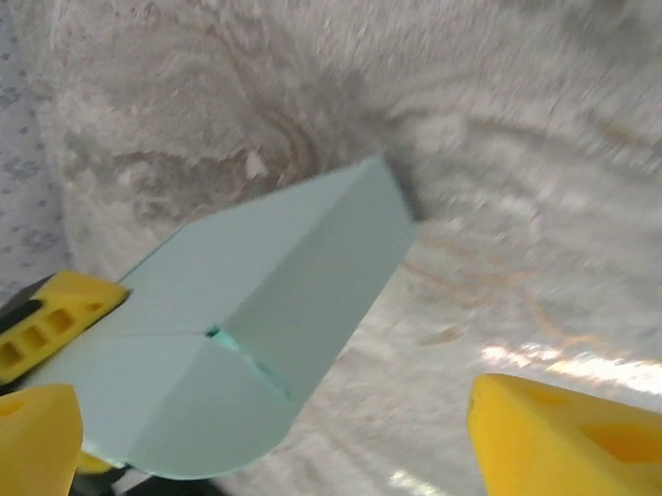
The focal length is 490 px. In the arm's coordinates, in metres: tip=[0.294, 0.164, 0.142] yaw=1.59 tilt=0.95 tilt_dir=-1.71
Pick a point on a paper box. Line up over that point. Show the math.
Paper box: pixel (252, 290)
Where the gripper would land: (581, 245)
Error right in the picture ≈ -0.050 m
Error up in the picture ≈ -0.005 m
Picture right, in the arm's axes = (cos(yaw), sin(yaw)) = (cos(1.59), sin(1.59)) = (-0.019, 1.000)
Picture up, in the arm's axes = (-sin(yaw), cos(yaw)) = (-1.000, -0.019)
Move = error right × picture right + error up × picture up = -0.050 × (-0.019, 1.000) + (-0.005) × (-1.000, -0.019) = (0.006, -0.050) m
New position = tip + move = (0.294, 0.164) + (0.006, -0.050) = (0.300, 0.114) m
Length of the move = √(0.006² + (-0.050)²) = 0.050 m
Already lined up (within 0.02 m)? 0.050 ≥ 0.02, so no
